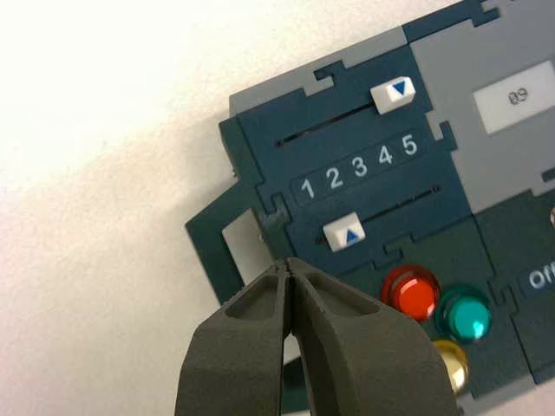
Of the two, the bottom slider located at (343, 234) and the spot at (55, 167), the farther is the spot at (55, 167).
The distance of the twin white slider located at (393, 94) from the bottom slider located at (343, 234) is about 0.073 m.
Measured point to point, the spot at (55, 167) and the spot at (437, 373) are 0.282 m apart.
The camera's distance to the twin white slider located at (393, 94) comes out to 0.187 m.
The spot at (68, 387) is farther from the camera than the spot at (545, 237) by 0.060 m.
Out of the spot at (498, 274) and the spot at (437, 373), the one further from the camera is the spot at (498, 274).
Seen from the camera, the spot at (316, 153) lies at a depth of 0.200 m.
